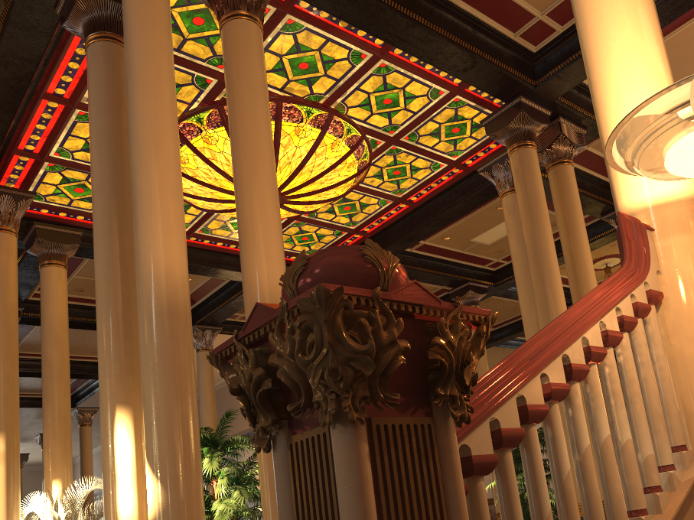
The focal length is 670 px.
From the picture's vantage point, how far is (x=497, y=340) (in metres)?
19.5

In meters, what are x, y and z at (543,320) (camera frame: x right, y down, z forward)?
(2.34, 0.70, 7.73)

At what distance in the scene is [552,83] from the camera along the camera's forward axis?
8367mm

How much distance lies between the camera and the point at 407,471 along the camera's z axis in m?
1.30

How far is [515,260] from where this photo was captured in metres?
9.29

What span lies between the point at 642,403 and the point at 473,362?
1119 mm

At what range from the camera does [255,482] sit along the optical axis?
5535 mm

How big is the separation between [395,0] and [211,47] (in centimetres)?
203

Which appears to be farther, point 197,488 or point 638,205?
point 197,488

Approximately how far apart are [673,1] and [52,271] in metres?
8.63

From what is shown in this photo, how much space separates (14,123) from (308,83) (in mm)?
3415

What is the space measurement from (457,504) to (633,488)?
1002 mm

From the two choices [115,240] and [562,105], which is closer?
[115,240]

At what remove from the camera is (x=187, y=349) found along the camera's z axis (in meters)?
4.64

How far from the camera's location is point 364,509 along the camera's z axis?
46.8 inches

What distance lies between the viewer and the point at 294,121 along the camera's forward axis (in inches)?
342

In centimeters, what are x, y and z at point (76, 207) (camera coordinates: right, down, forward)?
(-394, -71, 1048)

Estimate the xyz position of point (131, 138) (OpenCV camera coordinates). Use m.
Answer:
(-1.55, -0.85, 5.24)

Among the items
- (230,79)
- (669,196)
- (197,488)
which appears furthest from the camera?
(230,79)

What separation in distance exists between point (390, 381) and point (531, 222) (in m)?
7.17

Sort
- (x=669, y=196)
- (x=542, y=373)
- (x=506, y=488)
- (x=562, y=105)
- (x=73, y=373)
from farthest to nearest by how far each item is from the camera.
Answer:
(x=73, y=373) → (x=562, y=105) → (x=669, y=196) → (x=542, y=373) → (x=506, y=488)

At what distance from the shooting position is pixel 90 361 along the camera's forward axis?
57.4ft

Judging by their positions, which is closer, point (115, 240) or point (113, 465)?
point (113, 465)
